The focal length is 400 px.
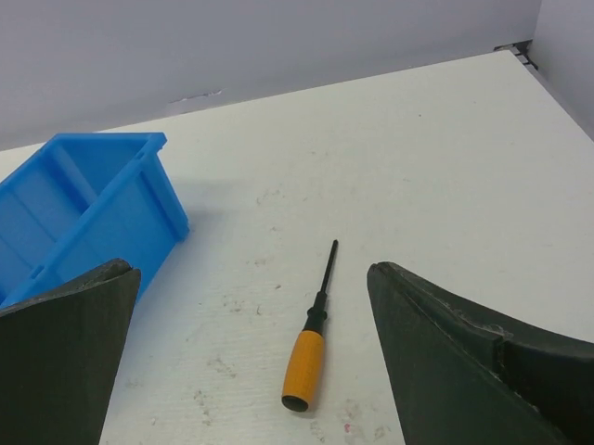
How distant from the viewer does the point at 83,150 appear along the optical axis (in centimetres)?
40.9

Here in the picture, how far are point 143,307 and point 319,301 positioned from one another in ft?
0.552

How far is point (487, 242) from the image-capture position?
1.150 feet

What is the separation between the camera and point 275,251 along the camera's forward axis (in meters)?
0.388

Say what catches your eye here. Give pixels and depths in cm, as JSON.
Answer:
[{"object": "bin", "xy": [54, 222], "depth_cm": 41.6}, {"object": "screwdriver", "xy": [306, 357], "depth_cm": 28.4}]

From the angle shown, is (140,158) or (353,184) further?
(353,184)

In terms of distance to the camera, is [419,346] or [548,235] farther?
[548,235]

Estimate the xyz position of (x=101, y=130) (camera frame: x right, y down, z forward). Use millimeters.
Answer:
(-362, -171, 713)

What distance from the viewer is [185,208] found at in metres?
0.463

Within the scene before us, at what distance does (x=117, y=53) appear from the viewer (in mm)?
613

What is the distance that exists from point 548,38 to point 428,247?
0.395 m

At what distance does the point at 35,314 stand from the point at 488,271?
323 millimetres

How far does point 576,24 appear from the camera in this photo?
487 millimetres

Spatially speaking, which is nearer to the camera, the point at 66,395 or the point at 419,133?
the point at 66,395

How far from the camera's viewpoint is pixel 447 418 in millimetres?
92

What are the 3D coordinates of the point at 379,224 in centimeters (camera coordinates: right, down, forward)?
(7.6, 0.2, 38.8)

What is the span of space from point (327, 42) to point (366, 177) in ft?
0.913

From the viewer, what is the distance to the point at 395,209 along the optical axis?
1.310 ft
